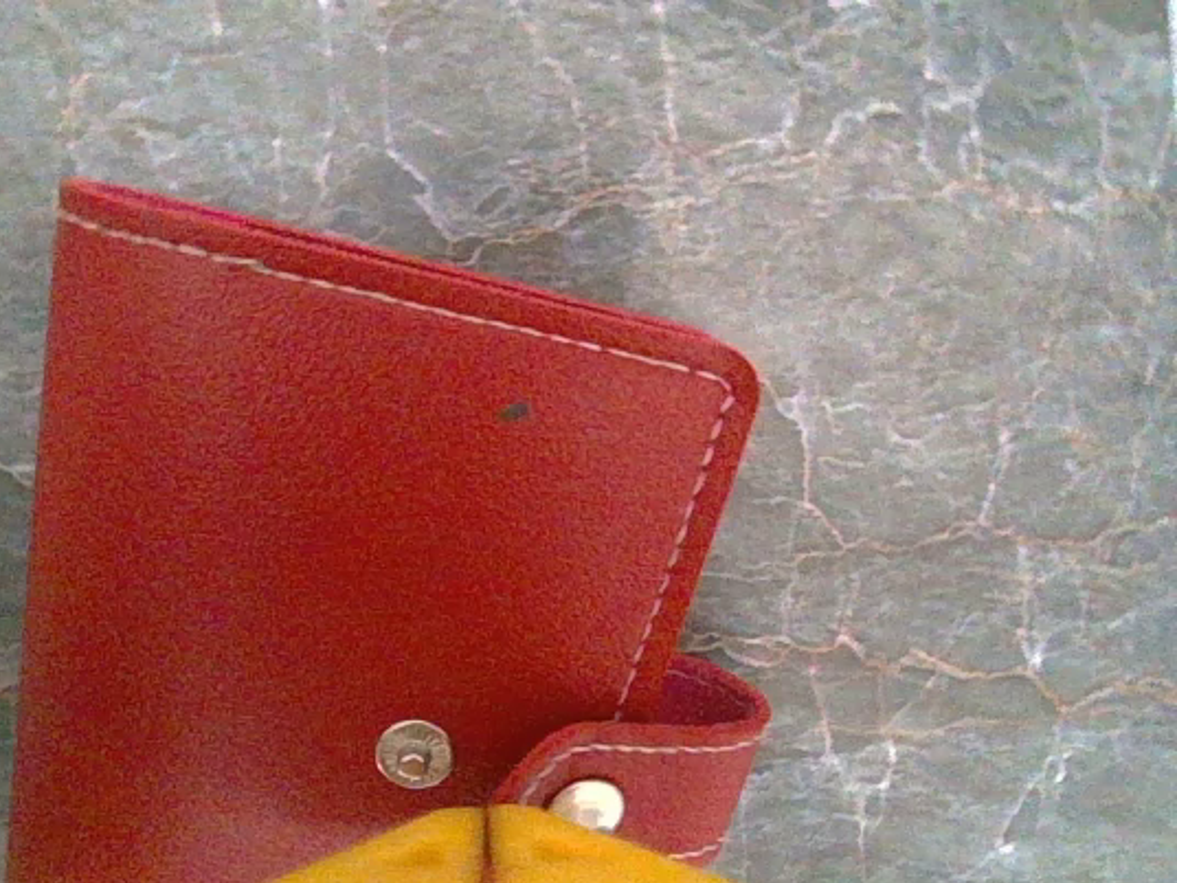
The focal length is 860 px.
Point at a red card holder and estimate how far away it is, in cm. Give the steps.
Pixel: (359, 488)
Edges: (29, 595), (675, 643)
Size in the image = √((675 - 29)² + (643 - 595)²) = 648 px
Actual size ≈ 7.2 cm
Distance = focal length · actual size / size in the image = 860 · 7.2 / 648 = 9.6 cm
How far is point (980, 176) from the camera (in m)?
0.10
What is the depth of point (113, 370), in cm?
8.4
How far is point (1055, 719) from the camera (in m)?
0.12
